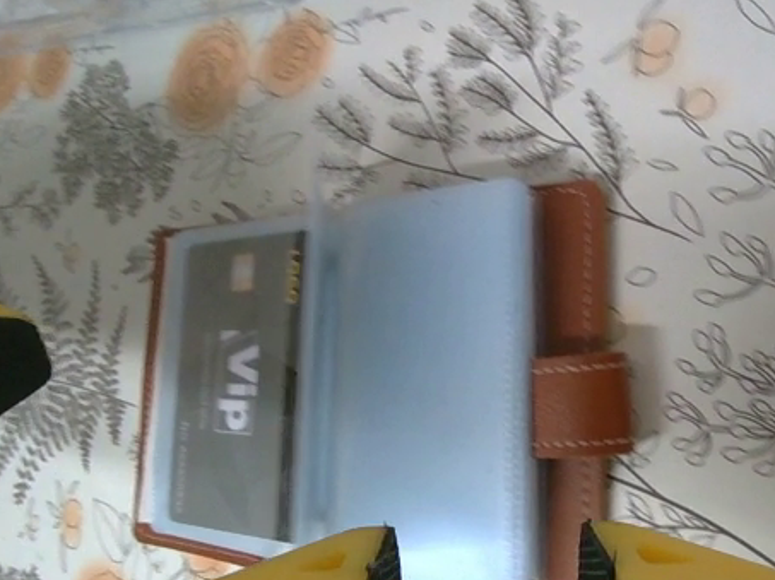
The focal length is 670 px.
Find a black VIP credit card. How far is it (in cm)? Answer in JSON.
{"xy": [235, 360], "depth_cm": 19.6}
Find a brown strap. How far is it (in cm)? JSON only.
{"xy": [582, 390], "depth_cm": 14.1}
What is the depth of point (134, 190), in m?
0.248
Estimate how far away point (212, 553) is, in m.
0.198
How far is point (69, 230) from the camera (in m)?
0.265
